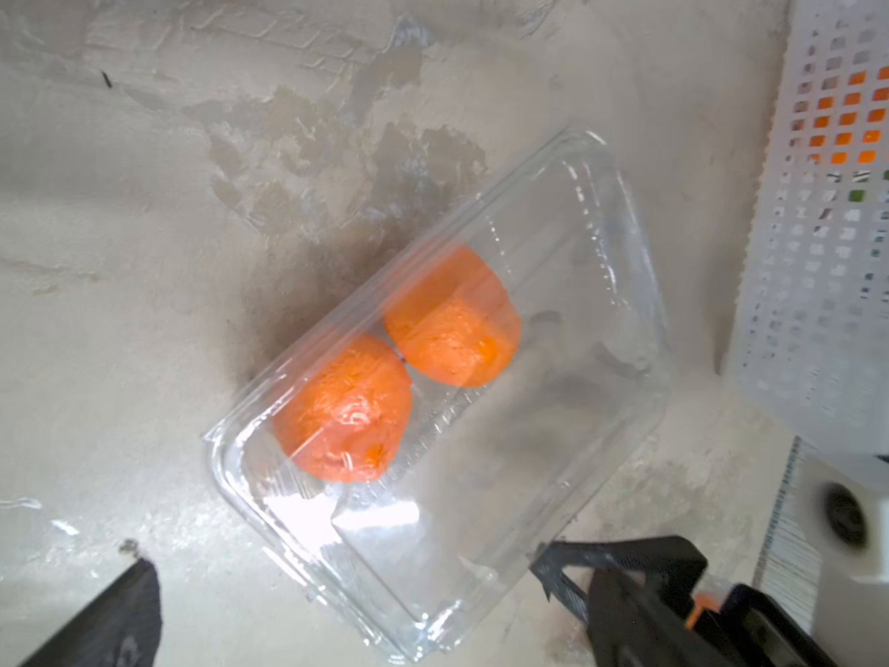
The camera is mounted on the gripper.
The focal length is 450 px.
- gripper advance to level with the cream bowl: No cream bowl in this image
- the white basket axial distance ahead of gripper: 7.4 inches
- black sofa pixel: No black sofa visible
